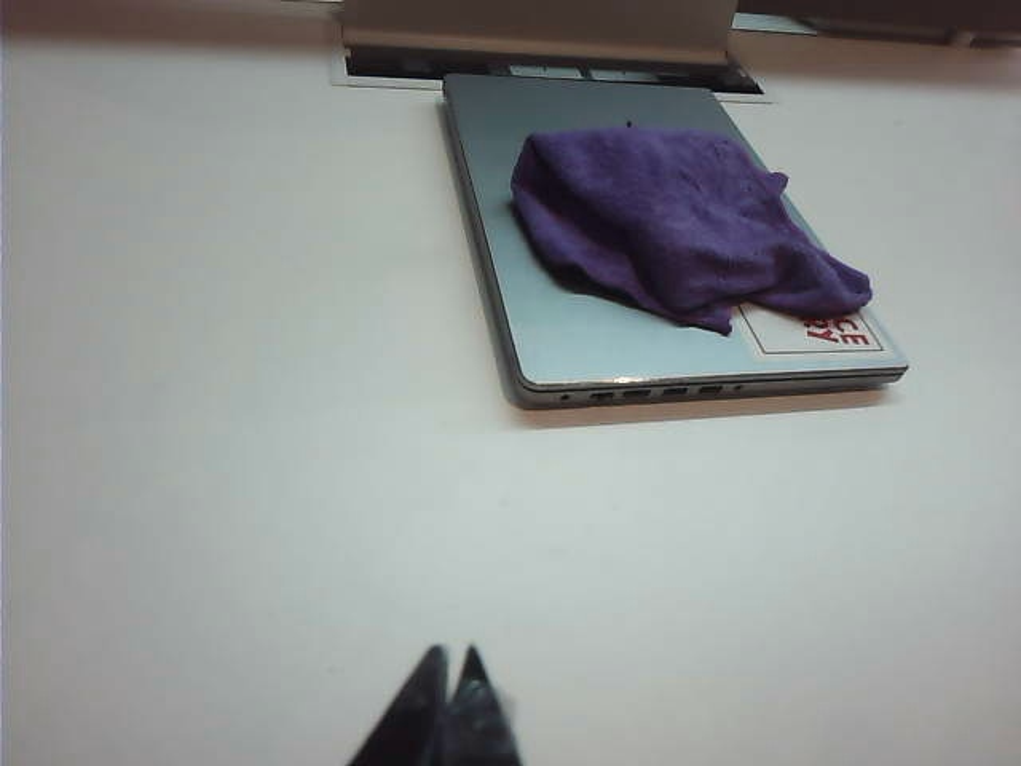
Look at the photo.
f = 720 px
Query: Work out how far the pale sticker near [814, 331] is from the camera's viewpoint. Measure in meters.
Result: It's roughly 0.423 meters from the lens.
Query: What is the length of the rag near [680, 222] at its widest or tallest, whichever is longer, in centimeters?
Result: Roughly 22.2 centimeters.
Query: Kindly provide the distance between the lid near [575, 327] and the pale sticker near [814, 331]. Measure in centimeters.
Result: Roughly 14.4 centimeters.
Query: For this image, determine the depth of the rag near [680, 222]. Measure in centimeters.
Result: Estimated at 41.2 centimeters.
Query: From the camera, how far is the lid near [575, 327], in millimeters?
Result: Looks like 395 millimeters.
